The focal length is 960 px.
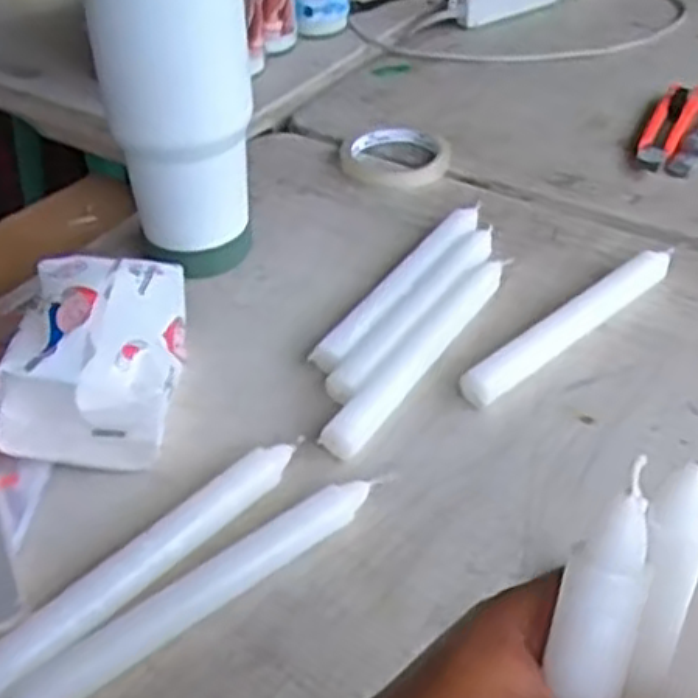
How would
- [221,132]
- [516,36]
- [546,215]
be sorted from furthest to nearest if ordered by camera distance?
[516,36] > [546,215] > [221,132]

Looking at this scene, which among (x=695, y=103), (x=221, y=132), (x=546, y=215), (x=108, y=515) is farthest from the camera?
(x=695, y=103)

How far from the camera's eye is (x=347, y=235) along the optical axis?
0.74 metres

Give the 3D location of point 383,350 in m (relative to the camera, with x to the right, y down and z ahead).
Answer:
(0.021, 0.001, 0.597)

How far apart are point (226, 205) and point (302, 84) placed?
332 mm

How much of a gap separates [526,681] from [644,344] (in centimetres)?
38.0

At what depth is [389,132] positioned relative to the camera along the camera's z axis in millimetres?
840

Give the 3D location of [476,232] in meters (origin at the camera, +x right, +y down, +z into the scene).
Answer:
(0.093, -0.085, 0.701)

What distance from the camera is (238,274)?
27.13 inches

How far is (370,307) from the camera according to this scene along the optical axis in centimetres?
62.6

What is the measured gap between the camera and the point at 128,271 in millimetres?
559

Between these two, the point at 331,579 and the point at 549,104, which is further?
the point at 549,104

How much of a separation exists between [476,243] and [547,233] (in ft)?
0.21

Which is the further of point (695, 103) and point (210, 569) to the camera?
point (695, 103)

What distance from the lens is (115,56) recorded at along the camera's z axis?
0.58 metres

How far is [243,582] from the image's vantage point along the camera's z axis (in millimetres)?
473

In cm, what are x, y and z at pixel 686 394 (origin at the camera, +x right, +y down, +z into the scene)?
(20.0, 2.7, 58.0)

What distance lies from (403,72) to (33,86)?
0.38 metres

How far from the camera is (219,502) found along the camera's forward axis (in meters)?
0.50

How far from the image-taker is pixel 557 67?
935 mm

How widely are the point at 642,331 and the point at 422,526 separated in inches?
8.79

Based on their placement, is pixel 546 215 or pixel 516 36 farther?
pixel 516 36

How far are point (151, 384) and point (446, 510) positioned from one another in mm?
170
